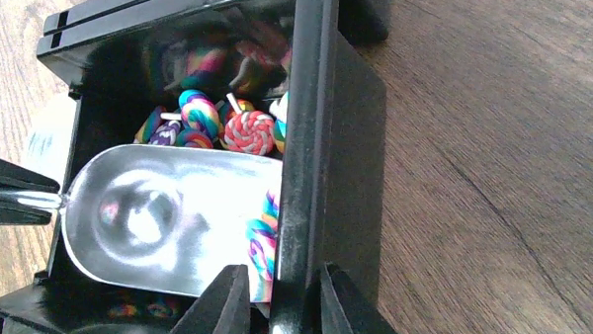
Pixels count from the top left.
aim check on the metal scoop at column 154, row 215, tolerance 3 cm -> nope
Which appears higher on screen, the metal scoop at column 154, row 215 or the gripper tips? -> the metal scoop at column 154, row 215
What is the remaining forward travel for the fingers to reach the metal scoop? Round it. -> 6 cm
